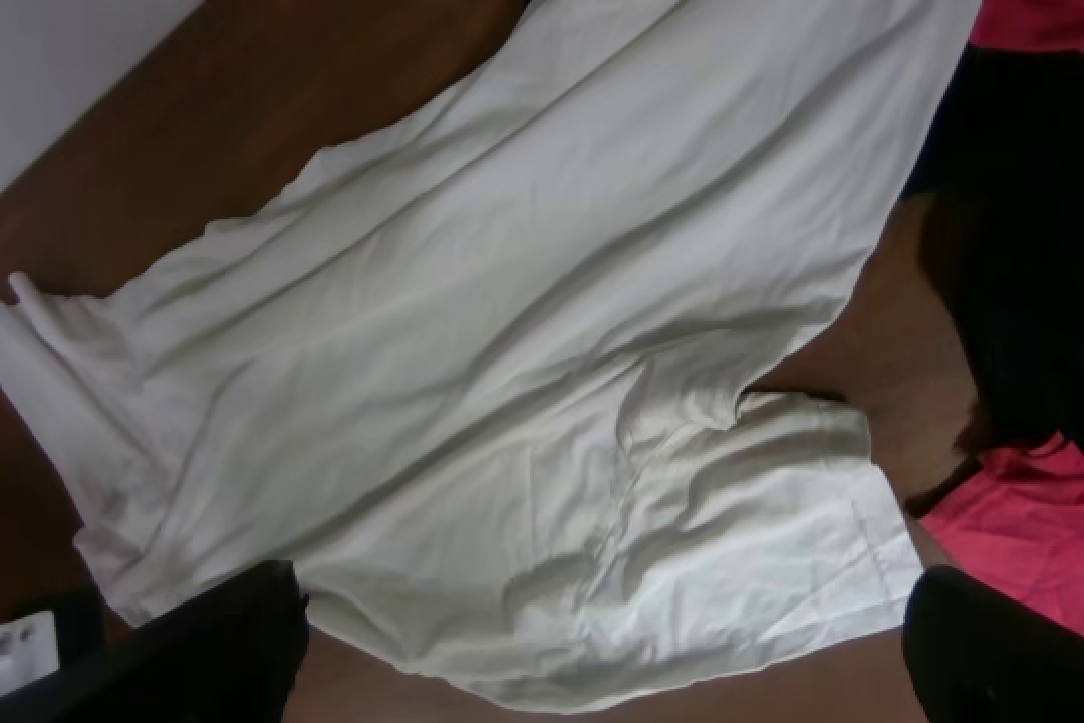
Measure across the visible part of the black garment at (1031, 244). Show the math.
Real size ≈ 18.1 cm
Opposite edges: (1003, 441), (1058, 55)
Size in the image = √((1058 - 1003)² + (441 - 55)²) = 390 px
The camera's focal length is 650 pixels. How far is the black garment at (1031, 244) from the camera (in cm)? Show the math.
Distance from the camera = focal length · real size / size in the image = 650 · 18.1 / 390 = 30.2 cm
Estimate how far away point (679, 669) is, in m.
0.399
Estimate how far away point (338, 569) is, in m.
0.450
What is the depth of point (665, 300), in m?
0.366
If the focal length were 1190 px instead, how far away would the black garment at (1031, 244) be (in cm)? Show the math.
Distance from the camera = focal length · real size / size in the image = 1190 · 18.1 / 390 = 55.2 cm
